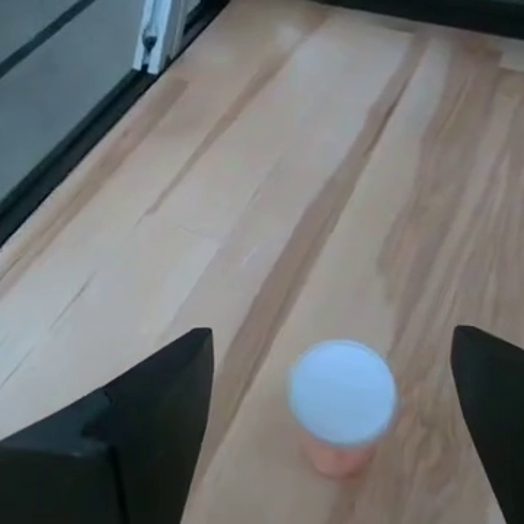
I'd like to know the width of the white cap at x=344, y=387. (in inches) around 1 in
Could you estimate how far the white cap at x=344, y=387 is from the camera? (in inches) around 4 in
